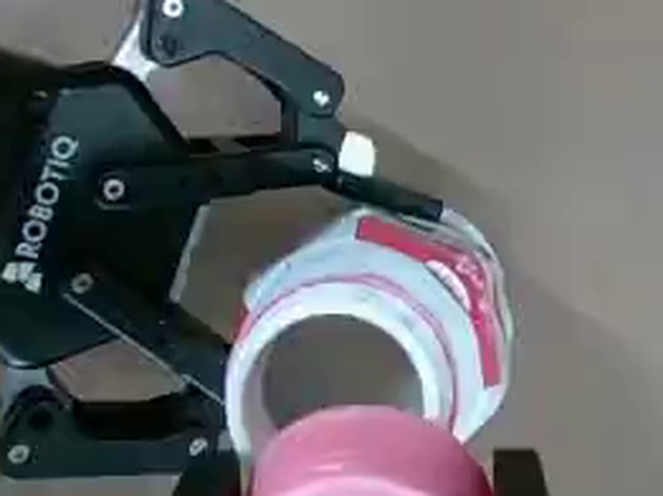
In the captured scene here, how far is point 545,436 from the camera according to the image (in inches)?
13.72

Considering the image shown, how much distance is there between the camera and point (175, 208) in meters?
0.249

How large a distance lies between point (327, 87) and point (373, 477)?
139mm

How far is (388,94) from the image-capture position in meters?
0.347

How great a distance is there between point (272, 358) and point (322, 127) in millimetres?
82

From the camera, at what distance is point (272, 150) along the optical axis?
255 mm

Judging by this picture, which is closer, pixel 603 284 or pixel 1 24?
pixel 603 284

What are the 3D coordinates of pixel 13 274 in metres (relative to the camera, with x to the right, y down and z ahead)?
(-0.073, 0.006, 0.238)

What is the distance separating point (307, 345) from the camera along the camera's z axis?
190 mm

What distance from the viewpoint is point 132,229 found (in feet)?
0.809

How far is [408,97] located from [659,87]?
89 millimetres

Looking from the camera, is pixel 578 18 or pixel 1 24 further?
pixel 1 24

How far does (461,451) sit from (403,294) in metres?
0.058

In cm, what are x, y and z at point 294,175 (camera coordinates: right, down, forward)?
(-0.9, -1.9, 25.7)

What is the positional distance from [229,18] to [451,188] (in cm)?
12.6

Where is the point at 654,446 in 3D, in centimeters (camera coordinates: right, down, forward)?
(11.4, 7.0, 34.3)

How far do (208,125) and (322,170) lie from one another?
0.355 feet

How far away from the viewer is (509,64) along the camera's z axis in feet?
1.116

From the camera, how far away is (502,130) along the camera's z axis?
342 millimetres

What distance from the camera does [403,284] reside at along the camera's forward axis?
0.675 ft
